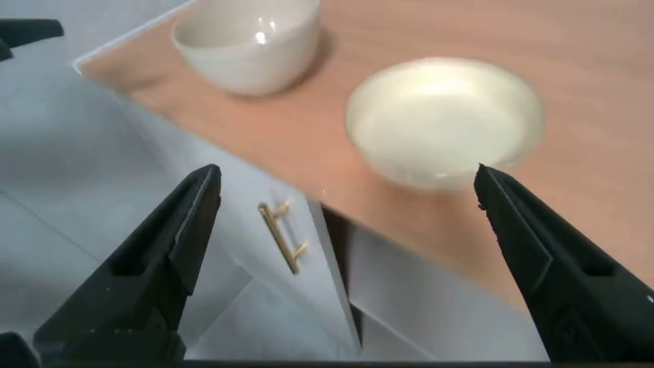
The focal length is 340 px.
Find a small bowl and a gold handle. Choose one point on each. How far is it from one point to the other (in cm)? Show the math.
Small bowl: pixel (446, 113), depth ≈ 29.2 cm
Gold handle: pixel (271, 215), depth ≈ 34.3 cm
Offset in the image plane ≈ 18.6 cm
Depth offset = 34.3 − 29.2 = 5.1 cm
Total distance = √(offset in the image plane² + depth offset²) = √(18.6² + 5.1²) = 19.3 cm
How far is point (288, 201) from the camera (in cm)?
33.8
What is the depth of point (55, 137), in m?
0.492
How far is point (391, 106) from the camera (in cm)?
30.3
